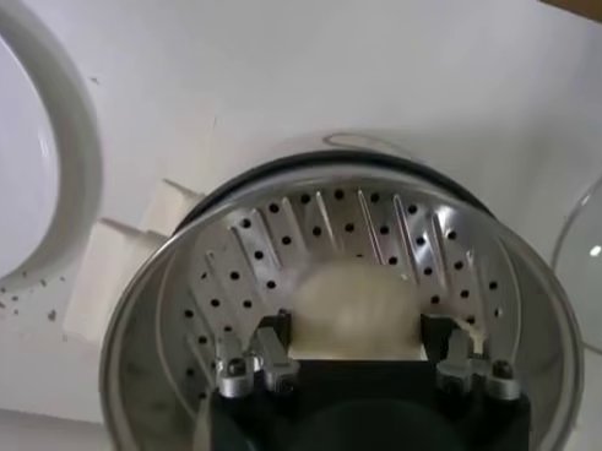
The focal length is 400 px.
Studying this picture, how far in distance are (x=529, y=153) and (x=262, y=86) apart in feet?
0.933

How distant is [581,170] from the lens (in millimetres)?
410

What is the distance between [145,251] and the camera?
0.793ft

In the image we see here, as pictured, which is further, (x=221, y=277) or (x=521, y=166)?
(x=521, y=166)

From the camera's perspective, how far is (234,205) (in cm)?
21.0

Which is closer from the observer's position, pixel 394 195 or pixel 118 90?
pixel 394 195

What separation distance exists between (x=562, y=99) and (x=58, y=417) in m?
0.709

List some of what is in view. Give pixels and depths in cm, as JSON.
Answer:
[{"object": "cream-white baozi", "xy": [354, 304], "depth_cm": 21.6}]

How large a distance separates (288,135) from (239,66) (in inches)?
3.06

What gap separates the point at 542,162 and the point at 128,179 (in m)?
0.436

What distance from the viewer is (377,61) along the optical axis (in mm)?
379

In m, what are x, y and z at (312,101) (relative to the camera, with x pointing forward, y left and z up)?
(0.394, -0.012, 0.122)

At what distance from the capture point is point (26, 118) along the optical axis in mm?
397

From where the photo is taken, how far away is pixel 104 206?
43.9 centimetres

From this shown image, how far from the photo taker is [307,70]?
15.13 inches

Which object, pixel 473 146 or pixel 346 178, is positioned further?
pixel 473 146

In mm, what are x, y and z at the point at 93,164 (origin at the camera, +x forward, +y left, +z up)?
(423, 207, 61)

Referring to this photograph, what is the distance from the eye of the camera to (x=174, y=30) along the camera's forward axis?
375 millimetres
